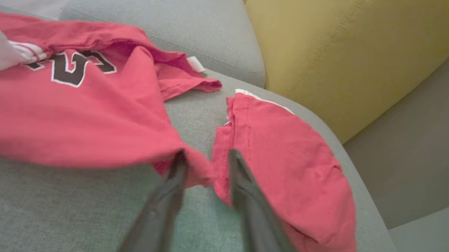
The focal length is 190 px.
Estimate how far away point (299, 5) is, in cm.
52.7
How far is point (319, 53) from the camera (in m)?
0.432
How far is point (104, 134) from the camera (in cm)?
13.3
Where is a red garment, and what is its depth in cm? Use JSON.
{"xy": [292, 162], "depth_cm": 19.7}
